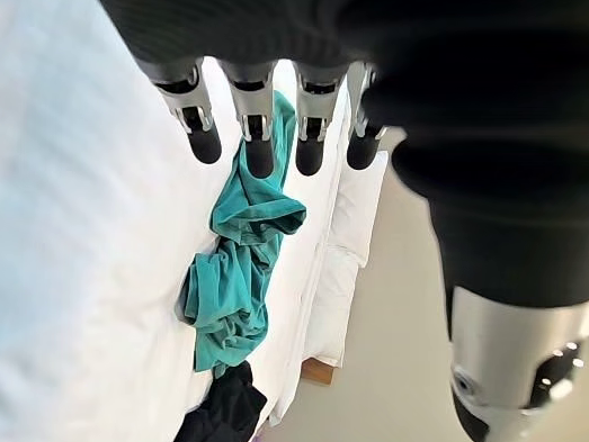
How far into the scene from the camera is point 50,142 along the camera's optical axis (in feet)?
0.83

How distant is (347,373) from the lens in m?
1.18

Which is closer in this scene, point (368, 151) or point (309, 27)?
point (309, 27)

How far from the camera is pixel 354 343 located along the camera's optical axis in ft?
3.90

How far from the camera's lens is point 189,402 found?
1.410ft

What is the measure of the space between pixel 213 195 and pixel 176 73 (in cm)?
30.1

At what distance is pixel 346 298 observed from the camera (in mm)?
1107

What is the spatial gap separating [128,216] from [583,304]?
29.0cm

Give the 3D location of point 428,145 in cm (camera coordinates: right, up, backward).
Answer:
(2.4, 1.3, -6.2)

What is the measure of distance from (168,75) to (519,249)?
0.10m

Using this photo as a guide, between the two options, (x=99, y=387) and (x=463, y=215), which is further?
(x=99, y=387)

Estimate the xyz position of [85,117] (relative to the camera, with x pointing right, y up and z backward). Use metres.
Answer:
(-0.149, 0.073, -0.264)

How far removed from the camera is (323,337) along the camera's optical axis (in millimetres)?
1093

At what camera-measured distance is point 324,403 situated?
118.8cm

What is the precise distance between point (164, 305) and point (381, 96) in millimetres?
329

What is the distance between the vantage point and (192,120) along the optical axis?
0.15 metres

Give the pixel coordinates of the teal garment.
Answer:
(233, 274)

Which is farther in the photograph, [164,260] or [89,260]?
[164,260]
